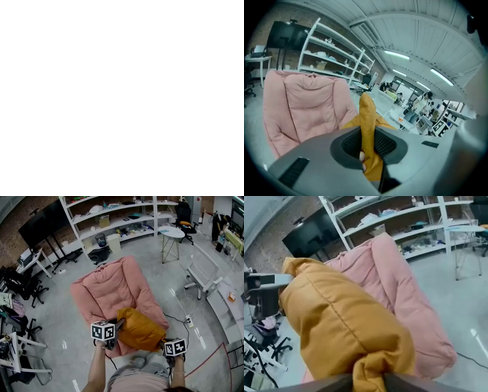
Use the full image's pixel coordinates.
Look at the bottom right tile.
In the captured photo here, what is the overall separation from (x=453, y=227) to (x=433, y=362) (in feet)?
5.511

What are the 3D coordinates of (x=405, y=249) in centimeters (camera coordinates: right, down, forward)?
(89.9, -107.0, 249.3)

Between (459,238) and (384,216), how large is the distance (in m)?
1.747

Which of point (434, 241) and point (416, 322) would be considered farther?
point (434, 241)

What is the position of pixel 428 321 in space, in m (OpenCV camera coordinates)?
(0.218, 0.087, 0.339)

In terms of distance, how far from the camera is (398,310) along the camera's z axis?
506mm

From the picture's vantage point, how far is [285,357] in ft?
4.975

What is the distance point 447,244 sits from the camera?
1973 millimetres

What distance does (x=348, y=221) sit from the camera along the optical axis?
7.944 feet

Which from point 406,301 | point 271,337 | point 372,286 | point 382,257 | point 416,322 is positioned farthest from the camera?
point 271,337

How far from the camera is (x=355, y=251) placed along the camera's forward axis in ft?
2.244

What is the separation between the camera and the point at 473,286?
1.068m

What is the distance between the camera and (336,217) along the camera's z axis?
2.173 meters

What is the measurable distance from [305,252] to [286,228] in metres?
0.981

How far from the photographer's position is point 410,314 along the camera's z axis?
1.396 ft

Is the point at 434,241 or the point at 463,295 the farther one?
the point at 434,241

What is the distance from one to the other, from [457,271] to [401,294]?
1609 mm

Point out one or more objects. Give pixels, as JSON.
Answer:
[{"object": "cushion", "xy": [340, 321]}]
